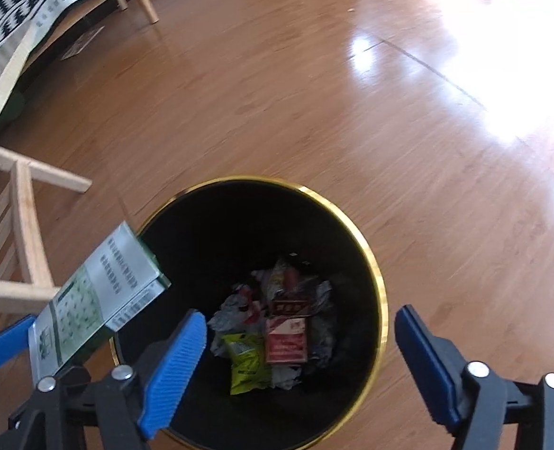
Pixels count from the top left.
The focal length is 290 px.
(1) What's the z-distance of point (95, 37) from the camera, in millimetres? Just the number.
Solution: 1087
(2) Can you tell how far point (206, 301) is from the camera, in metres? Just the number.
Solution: 0.402
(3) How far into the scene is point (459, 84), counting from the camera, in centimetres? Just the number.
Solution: 56.3
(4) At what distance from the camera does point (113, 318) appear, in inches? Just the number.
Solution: 4.4
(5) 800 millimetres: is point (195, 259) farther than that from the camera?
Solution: No.
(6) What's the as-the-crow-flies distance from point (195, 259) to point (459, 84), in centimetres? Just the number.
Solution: 71.3
